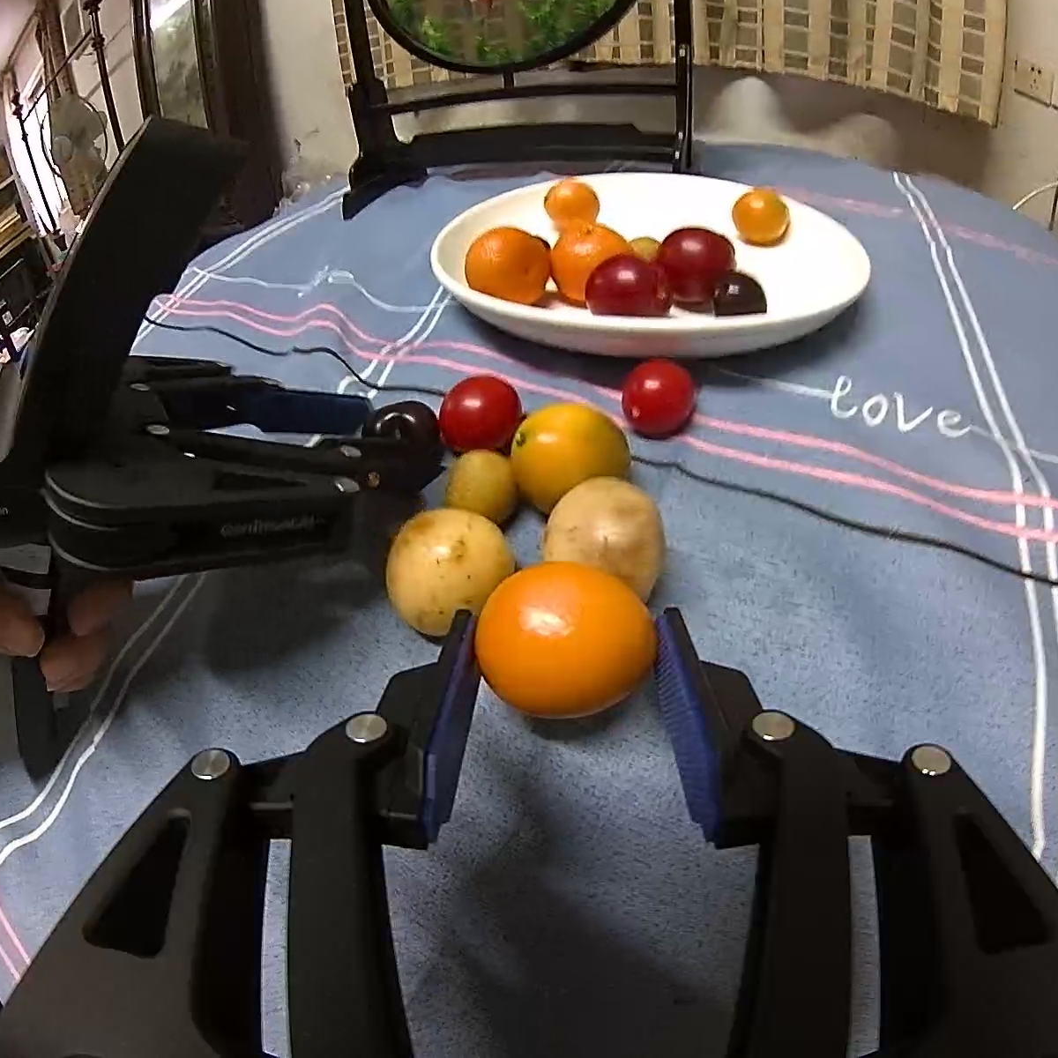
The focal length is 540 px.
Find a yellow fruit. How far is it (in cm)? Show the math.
Location: (570, 455)
Edges: (514, 474), (618, 426)
Span in the image = sqrt((618 - 514)^2 + (474 - 426)^2) = 115 px
Actual span ≈ 3.7 cm
Depth = focal length * actual span / span in the image = 540 * 3.7 / 115 = 17.4 cm
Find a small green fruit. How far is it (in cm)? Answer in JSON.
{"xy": [482, 486], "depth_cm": 17.5}
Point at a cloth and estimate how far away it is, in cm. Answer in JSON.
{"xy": [897, 415], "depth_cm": 20.4}
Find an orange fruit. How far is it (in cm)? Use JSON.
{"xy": [566, 640], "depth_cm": 10.1}
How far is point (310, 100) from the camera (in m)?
1.128
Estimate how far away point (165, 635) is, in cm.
15.8
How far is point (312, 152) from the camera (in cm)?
126.4
